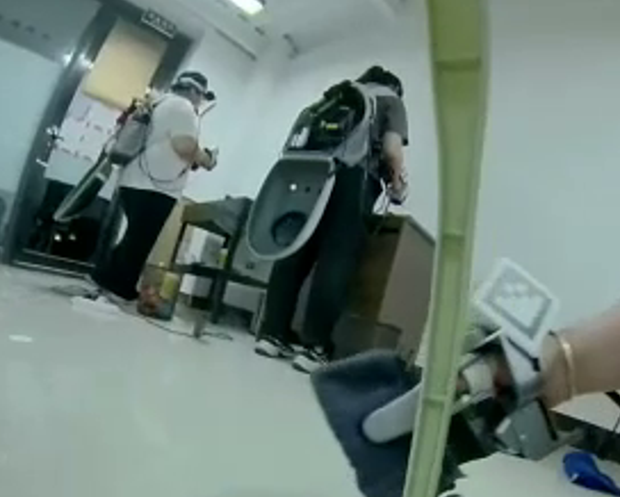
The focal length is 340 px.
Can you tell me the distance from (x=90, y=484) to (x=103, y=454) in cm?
7.1

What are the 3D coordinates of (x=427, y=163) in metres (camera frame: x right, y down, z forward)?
(0.679, -0.533, 2.058)

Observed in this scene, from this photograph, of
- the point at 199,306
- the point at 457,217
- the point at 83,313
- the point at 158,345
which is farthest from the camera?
the point at 199,306

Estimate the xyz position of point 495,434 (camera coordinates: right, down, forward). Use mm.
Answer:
(149, 141, 221)

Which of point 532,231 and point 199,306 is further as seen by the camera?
point 199,306

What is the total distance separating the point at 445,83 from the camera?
134mm

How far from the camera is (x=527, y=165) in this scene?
163.0 centimetres

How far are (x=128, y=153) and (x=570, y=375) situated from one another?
2217 mm

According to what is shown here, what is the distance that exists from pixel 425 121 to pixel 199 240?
205.5cm

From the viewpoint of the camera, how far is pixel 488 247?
5.326 feet

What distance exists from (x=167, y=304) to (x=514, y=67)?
2377mm

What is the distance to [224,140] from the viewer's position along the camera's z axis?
360.5 cm

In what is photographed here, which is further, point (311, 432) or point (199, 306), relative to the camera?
point (199, 306)

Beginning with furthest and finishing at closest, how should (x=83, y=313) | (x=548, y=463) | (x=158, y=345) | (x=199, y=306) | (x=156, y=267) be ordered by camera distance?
(x=199, y=306), (x=156, y=267), (x=83, y=313), (x=158, y=345), (x=548, y=463)

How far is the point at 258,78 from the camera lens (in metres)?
3.700

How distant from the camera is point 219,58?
3.528m

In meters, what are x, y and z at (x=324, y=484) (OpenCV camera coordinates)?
(0.014, 0.327, 0.405)

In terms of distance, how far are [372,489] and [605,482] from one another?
86.7 centimetres

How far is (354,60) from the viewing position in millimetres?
2904

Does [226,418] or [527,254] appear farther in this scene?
[527,254]

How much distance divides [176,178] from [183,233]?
39.70 inches

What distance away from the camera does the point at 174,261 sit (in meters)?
2.921

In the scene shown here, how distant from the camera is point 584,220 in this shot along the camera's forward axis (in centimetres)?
134.9
